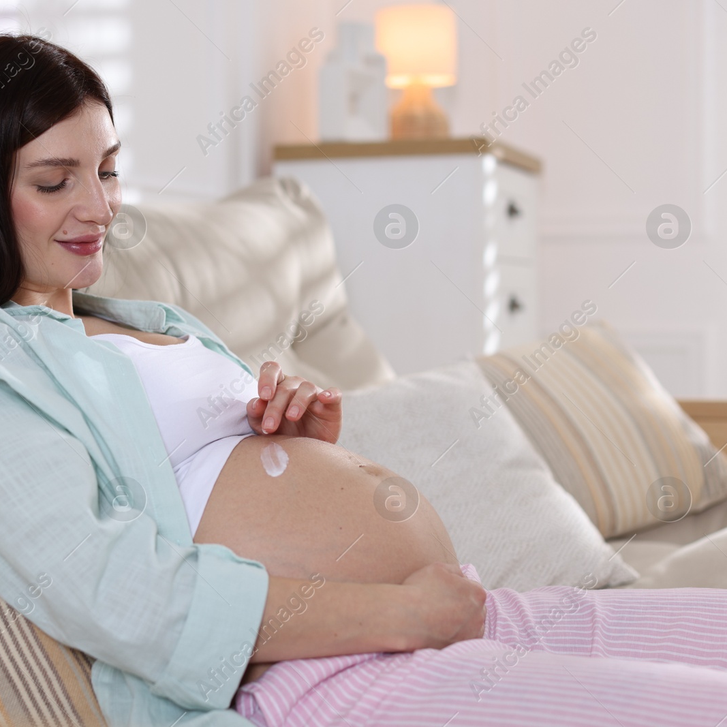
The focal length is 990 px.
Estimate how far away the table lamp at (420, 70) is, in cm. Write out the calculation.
Opposite edges: (414, 4), (420, 138)
Physical size ≈ 39.8 cm
Size in pixels = √((420 - 414)² + (138 - 4)²) = 134 px
Depth = focal length · physical size / size in pixels = 990 · 39.8 / 134 = 294.0 cm
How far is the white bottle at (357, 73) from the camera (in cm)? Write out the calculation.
Opposite edges: (353, 21), (353, 140)
Physical size ≈ 34.0 cm
Size in pixels = 140 - 21 = 119 px
Depth = focal length · physical size / size in pixels = 990 · 34.0 / 119 = 282.9 cm
